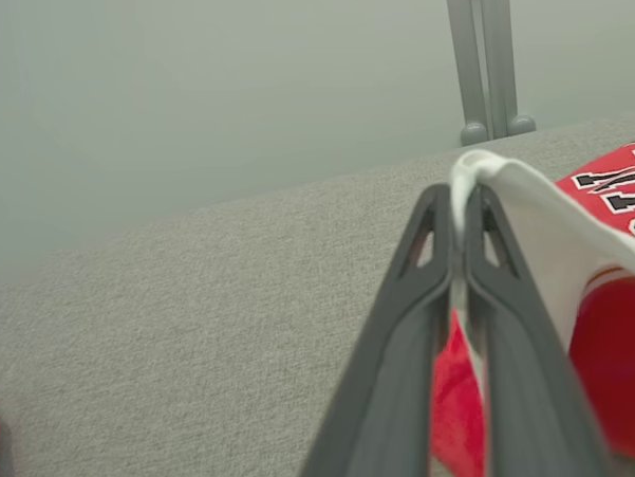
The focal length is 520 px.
camera proximity the point at x=7, y=283 vs the point at x=359, y=252	point at x=359, y=252
depth to the point at x=54, y=466 (cm)	27.1
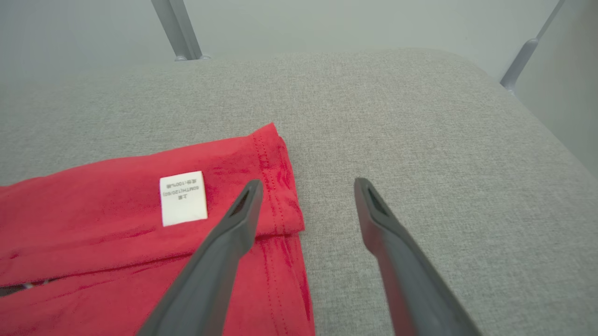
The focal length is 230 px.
camera proximity the point at x=163, y=126 vs the point at x=475, y=231	point at x=475, y=231
depth to the point at x=436, y=190 (cm)	17.9
